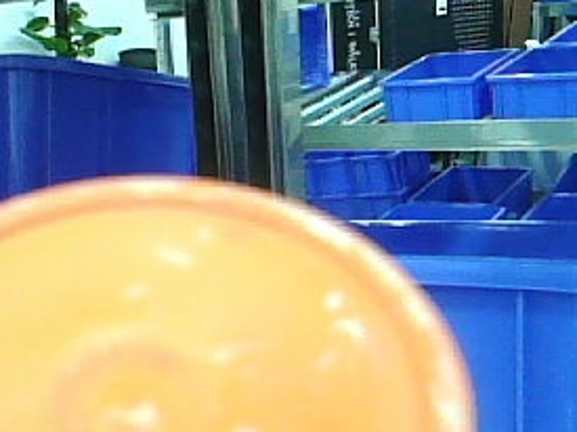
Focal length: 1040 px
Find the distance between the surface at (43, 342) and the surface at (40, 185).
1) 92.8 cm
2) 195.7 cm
1) 92.8 cm
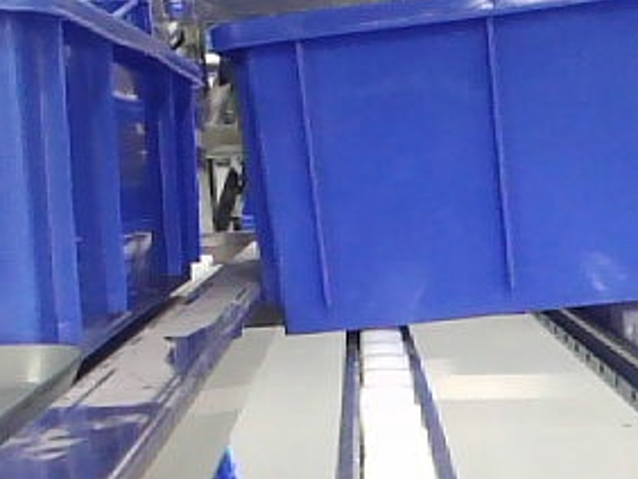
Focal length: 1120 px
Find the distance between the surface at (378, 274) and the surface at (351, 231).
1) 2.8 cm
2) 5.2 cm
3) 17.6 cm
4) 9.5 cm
1) 2.8 cm
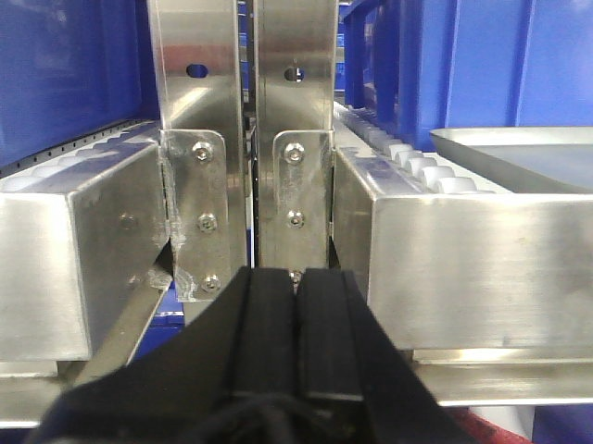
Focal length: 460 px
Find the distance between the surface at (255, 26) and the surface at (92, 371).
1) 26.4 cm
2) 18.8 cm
2) 18.8 cm
